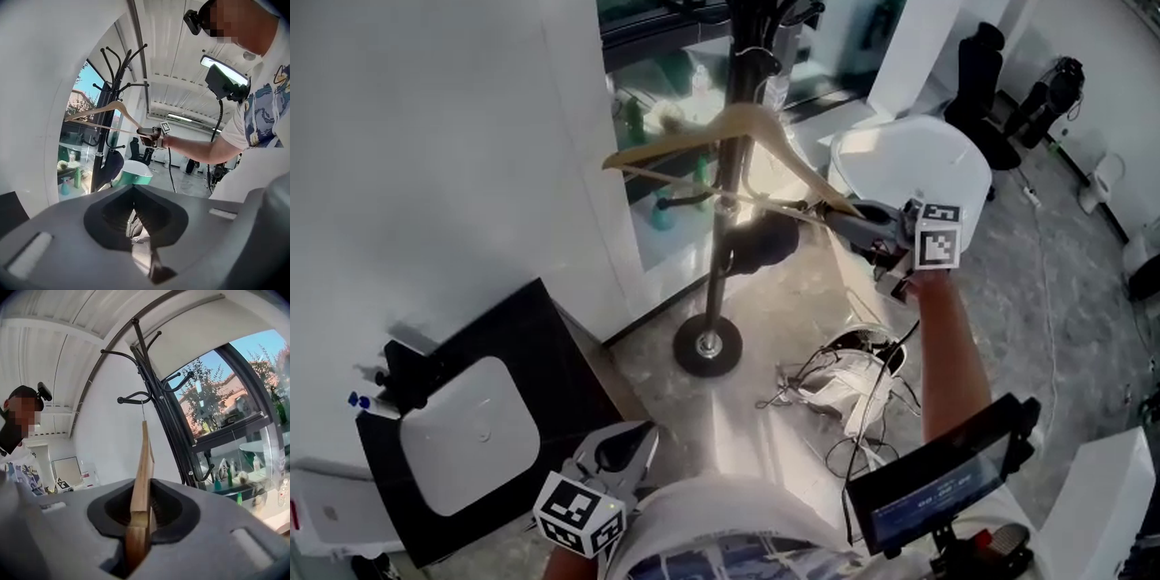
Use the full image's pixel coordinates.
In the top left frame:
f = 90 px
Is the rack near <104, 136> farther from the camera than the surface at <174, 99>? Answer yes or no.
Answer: No
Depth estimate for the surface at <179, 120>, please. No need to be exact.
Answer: ~401 centimetres
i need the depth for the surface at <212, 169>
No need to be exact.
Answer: ~346 centimetres
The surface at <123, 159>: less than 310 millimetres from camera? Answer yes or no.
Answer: No
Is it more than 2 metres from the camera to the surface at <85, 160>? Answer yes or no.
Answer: No
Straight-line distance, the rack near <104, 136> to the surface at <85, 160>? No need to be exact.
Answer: ~103 centimetres
